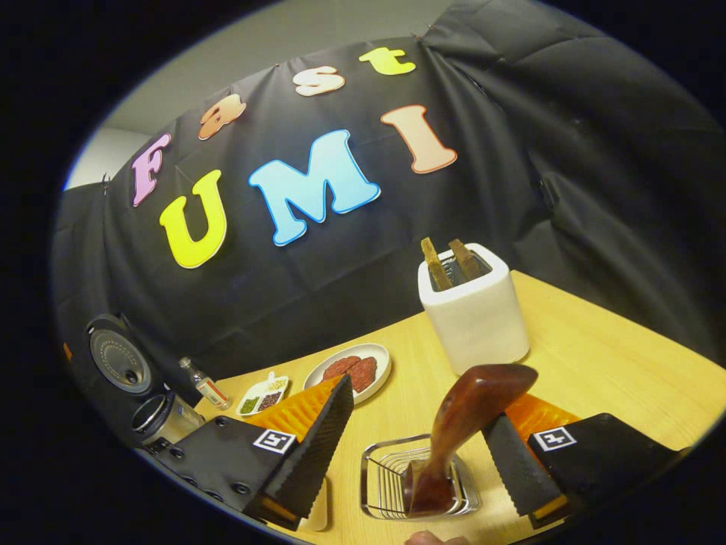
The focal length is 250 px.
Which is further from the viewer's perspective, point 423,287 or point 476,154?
point 476,154

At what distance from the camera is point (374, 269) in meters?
0.684

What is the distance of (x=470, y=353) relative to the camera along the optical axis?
0.910 feet

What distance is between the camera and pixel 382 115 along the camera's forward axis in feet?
2.084

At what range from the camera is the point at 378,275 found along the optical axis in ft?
2.250

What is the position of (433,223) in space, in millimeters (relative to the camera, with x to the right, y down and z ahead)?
(201, -163, 666)

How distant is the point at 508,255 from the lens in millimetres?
671

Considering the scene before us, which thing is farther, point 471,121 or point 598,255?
point 471,121

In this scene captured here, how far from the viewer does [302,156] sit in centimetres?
65.2

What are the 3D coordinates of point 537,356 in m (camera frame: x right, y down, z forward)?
(0.244, 0.140, 0.260)

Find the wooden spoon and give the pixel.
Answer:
[466,425]

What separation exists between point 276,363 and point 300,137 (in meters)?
0.827

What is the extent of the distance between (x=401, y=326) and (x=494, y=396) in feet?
1.709

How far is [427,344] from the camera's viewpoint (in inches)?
17.66

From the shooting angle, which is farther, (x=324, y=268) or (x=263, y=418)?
(x=324, y=268)

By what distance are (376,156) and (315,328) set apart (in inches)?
23.98

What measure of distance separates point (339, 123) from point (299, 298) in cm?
63.1

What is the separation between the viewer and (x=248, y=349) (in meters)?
0.720
